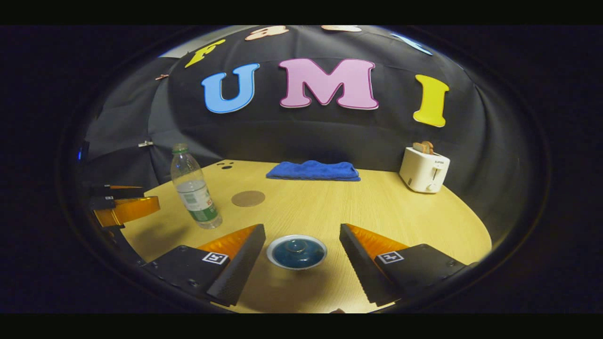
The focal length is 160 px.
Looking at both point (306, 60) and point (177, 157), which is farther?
point (306, 60)

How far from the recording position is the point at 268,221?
32.6 cm

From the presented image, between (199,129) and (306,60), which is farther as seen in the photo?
(199,129)

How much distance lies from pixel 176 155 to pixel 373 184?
57.3 cm

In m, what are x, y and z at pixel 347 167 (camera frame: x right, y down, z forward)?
(0.188, -0.028, 0.600)

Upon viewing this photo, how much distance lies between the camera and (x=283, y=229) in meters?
0.301

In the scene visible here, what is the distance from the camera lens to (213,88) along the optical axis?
564 mm

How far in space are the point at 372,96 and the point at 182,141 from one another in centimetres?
113.9

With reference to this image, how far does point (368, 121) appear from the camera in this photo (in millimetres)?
518

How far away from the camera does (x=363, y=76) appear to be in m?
0.431

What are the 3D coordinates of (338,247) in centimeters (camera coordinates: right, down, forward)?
(6.5, 15.5, 23.9)

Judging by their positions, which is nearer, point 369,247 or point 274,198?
point 369,247

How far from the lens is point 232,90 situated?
1.839 ft

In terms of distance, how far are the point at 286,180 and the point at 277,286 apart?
0.427 m

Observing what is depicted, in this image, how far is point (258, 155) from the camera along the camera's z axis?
2.389 ft

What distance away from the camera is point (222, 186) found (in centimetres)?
51.5

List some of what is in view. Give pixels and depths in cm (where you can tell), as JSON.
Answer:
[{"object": "teacup", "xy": [297, 252]}, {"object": "coaster", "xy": [248, 198], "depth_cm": 43.0}, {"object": "blue cloth", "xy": [313, 170], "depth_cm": 58.8}, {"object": "toaster", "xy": [424, 168], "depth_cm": 36.9}, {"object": "table", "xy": [330, 207], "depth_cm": 37.6}]

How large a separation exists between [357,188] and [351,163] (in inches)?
7.51
